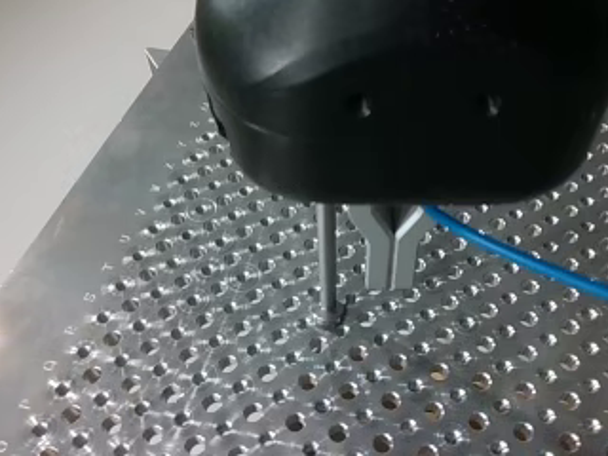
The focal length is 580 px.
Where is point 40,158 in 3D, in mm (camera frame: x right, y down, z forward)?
(-176, -46, 406)

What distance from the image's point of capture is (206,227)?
33.9 centimetres

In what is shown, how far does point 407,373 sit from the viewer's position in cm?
27.1

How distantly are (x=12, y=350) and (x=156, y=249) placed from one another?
0.278 feet

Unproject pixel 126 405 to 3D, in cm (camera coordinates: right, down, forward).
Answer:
(-8.2, 8.2, 27.2)

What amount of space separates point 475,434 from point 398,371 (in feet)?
0.147

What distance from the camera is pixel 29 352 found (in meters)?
0.293

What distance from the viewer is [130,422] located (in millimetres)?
267

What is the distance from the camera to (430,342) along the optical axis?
0.920 ft

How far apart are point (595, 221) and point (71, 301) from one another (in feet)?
0.956

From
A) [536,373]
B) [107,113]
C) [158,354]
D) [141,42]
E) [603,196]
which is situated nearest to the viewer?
[536,373]

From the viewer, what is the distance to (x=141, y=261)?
324 millimetres

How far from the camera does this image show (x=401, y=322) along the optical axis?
0.951ft

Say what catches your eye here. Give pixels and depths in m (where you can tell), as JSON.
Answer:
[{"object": "thin post", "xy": [327, 266], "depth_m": 0.261}, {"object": "blue cable", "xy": [593, 285]}]

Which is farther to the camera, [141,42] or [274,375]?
[141,42]

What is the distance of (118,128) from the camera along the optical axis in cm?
39.5

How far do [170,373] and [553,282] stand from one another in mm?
202

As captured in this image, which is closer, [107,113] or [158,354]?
[158,354]
